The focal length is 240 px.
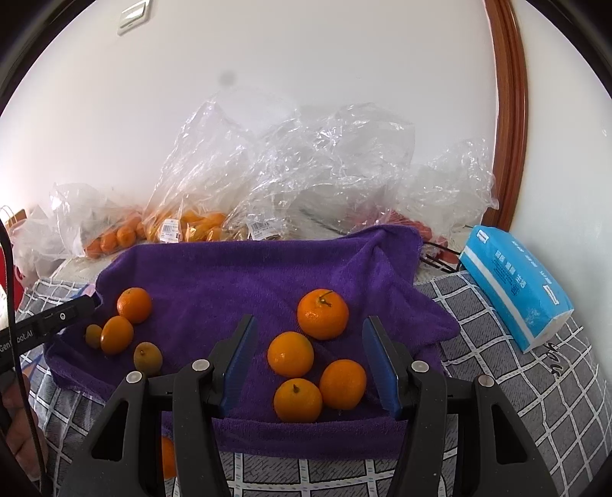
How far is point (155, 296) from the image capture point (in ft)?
0.753

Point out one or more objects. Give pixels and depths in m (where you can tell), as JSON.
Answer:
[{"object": "brownish small fruit", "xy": [147, 358], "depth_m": 0.141}, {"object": "blue tissue pack", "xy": [516, 283]}, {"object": "grey checked cloth", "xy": [528, 401]}]

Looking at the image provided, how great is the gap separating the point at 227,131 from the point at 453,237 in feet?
1.271

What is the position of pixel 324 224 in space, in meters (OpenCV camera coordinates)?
(0.018, -0.047, 0.307)

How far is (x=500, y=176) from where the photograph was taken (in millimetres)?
361

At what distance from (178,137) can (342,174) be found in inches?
9.80

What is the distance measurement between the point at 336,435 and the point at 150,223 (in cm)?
40.6

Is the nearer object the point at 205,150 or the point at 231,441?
the point at 231,441

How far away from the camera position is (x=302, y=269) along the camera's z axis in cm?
26.9

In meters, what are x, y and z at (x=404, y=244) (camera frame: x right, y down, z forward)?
(0.115, -0.019, 0.274)

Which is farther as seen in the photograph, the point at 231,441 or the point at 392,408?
the point at 231,441

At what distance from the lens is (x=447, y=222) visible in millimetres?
339

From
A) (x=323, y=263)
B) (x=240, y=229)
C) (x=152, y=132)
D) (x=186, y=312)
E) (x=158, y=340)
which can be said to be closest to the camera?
(x=158, y=340)

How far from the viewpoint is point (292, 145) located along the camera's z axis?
0.255 metres

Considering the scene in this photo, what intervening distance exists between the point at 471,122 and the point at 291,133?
364 millimetres

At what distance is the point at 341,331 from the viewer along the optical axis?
0.184 meters

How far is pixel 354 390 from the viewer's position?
12.9cm

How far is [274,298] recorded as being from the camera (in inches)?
9.01
